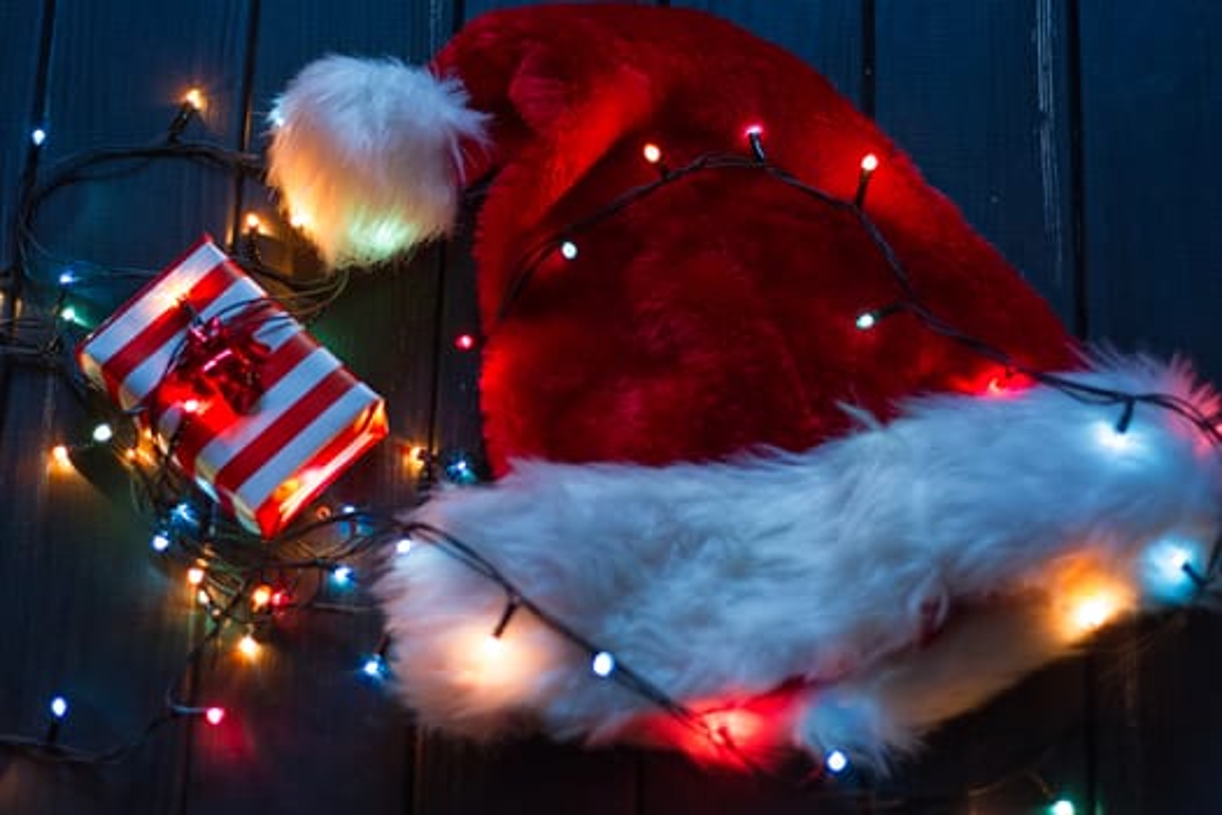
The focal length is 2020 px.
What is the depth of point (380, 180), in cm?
70.9
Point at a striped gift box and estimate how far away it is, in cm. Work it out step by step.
Pixel: (210, 424)
Edge pixels: (129, 301), (336, 476)
Span in the image = sqrt((336 - 129)^2 + (476 - 301)^2) = 271 px
Actual span ≈ 9.4 cm
Depth = focal length * actual span / span in the image = 2020 * 9.4 / 271 = 70.1 cm
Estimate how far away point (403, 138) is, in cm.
70.7
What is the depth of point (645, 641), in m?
0.652
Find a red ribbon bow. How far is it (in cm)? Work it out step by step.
Pixel: (224, 357)
Edge pixels: (212, 394), (243, 308)
Span in the image = sqrt((243 - 212)^2 + (394 - 308)^2) = 91 px
Actual span ≈ 3.2 cm
Depth = focal length * actual span / span in the image = 2020 * 3.2 / 91 = 71.0 cm
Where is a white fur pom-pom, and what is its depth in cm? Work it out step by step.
Pixel: (371, 154)
Edge pixels: (315, 243), (424, 71)
Span in the image = sqrt((424 - 315)^2 + (243 - 71)^2) = 204 px
Actual span ≈ 7.2 cm
Depth = focal length * actual span / span in the image = 2020 * 7.2 / 204 = 71.3 cm
